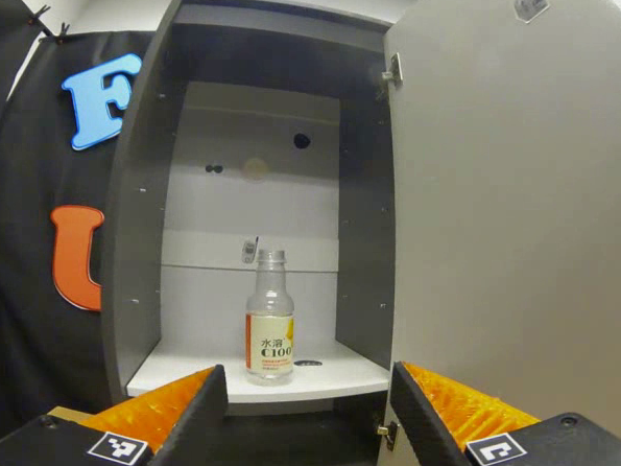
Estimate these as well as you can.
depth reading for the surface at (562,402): 6 inches
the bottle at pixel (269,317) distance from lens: 15 inches
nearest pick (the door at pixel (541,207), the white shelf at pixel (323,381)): The door
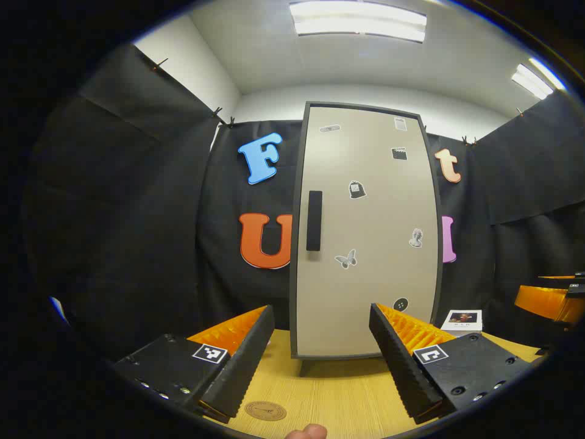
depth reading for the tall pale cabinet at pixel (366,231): 16 inches
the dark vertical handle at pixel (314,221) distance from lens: 16 inches
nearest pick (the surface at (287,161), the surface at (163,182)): The surface at (163,182)
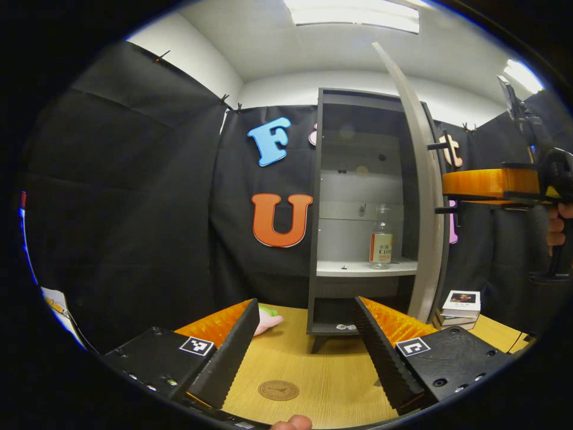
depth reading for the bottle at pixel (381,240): 17 inches
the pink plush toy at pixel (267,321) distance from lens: 21 inches
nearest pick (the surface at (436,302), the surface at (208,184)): The surface at (436,302)
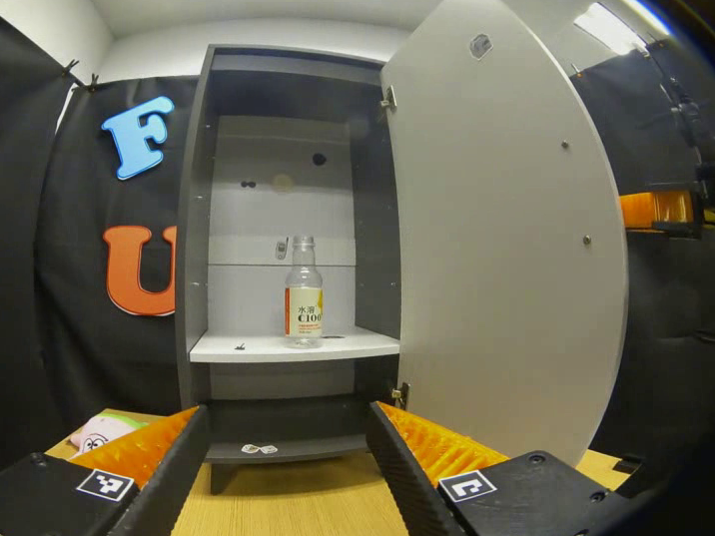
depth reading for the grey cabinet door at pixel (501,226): 12 inches
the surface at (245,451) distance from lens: 16 inches
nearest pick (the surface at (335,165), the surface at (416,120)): The surface at (416,120)
